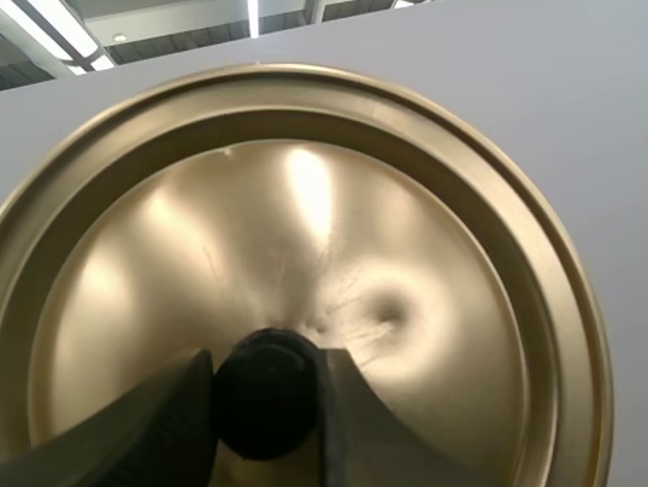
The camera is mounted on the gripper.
1. Pixel [168, 7] and pixel [631, 307]: which of them is farther from the lens?
Pixel [168, 7].
2. Say how far pixel [542, 104] is from pixel [631, 307].
Approximately 187 mm.
3. how far away is pixel [44, 61] from the camera in this shot
Approximately 3339 mm.
4. what is distance between pixel [627, 165] and pixel [645, 34]
Approximately 110 mm.
5. What's the distance to pixel [645, 34] from the camera position?
Approximately 450 mm.
6. Using depth, how far is pixel [565, 53] from pixel [168, 7]?
Approximately 3231 mm.
7. For this image, determine the depth of pixel [565, 53].
Approximately 442 mm.
8. How far away does pixel [627, 165] sit from the point where this was shot?
Approximately 453 mm.
